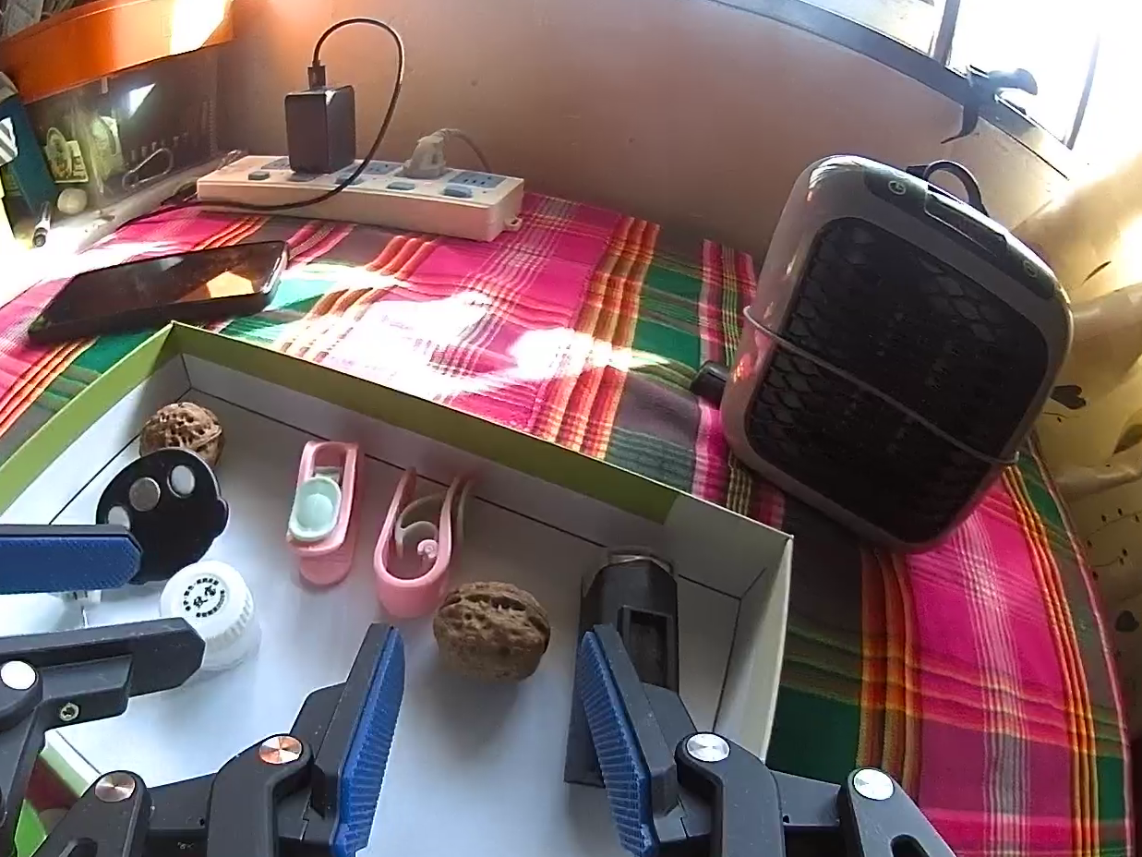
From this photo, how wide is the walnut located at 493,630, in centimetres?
Probably around 3.0 centimetres.
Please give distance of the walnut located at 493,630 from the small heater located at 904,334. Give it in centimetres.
~15.6 centimetres
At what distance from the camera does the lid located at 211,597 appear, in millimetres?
Looks like 141 millimetres.
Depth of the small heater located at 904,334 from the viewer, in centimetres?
About 14.0 centimetres from the camera.
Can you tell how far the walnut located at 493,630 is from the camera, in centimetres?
About 13.7 centimetres from the camera.
